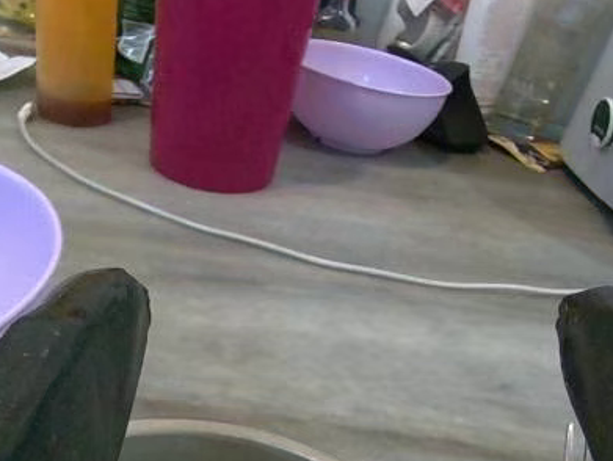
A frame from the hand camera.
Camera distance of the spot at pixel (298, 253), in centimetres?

33.8

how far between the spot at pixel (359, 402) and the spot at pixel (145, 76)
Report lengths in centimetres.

34.3

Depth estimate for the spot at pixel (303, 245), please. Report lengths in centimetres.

35.0

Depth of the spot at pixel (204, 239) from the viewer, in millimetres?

334

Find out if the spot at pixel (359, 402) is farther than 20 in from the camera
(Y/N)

N

